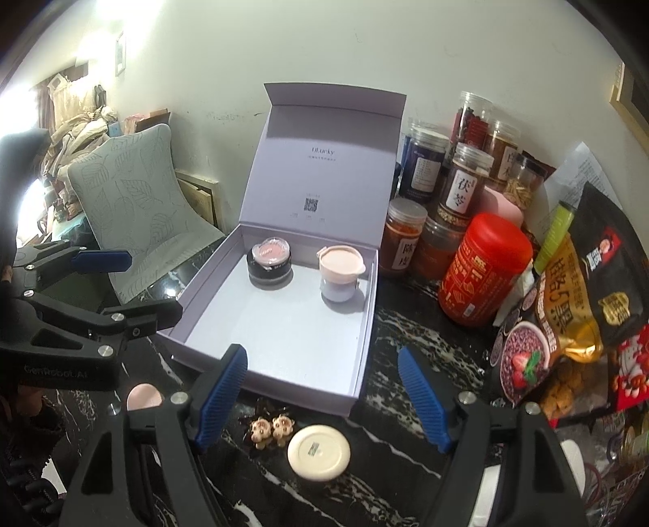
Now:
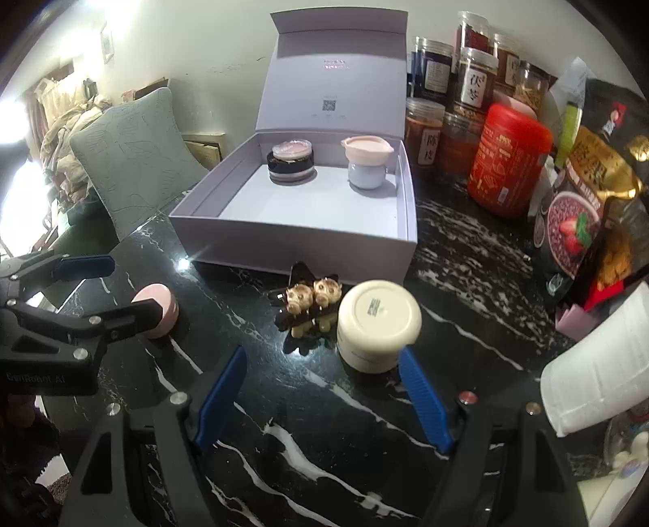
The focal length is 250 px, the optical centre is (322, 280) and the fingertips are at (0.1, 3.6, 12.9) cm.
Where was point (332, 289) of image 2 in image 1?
[285, 428]
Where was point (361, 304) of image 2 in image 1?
[304, 446]
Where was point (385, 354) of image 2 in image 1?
[318, 481]
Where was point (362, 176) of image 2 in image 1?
[332, 291]
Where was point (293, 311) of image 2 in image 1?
[255, 440]
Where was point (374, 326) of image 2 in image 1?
[312, 463]
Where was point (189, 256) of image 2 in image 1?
[175, 359]
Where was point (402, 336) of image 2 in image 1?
[331, 472]
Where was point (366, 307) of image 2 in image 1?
[307, 448]
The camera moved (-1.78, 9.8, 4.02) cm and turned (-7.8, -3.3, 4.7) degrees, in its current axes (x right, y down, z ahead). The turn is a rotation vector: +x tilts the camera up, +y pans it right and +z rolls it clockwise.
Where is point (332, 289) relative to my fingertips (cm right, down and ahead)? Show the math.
Match in image 1: (285, 428)
Lens distortion: too large to triangulate
Depth ≈ 16.7 cm
Right of the camera = (x - centre x) × depth / focal length = (332 - 322) × 16.7 / 250 = 0.7 cm
Down from the camera = (y - centre y) × depth / focal length = (289 - 280) × 16.7 / 250 = 0.6 cm
Offset = (right, down, depth) - fingertips = (0.7, 0.6, 16.7) - (0.1, 3.6, 12.9) = (0.6, -3.0, 3.8) cm
Would the fingertips close on that exact spot? no
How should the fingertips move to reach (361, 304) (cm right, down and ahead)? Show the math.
Match in image 1: (304, 446)
Lens distortion: too large to triangulate
Depth ≈ 15.0 cm
Right of the camera = (x - centre x) × depth / focal length = (361 - 322) × 15.0 / 250 = 2.3 cm
Down from the camera = (y - centre y) × depth / focal length = (304 - 280) × 15.0 / 250 = 1.4 cm
Offset = (right, down, depth) - fingertips = (2.3, 1.4, 15.0) - (0.1, 3.6, 12.9) = (2.2, -2.2, 2.1) cm
Would the fingertips close on that exact spot? no
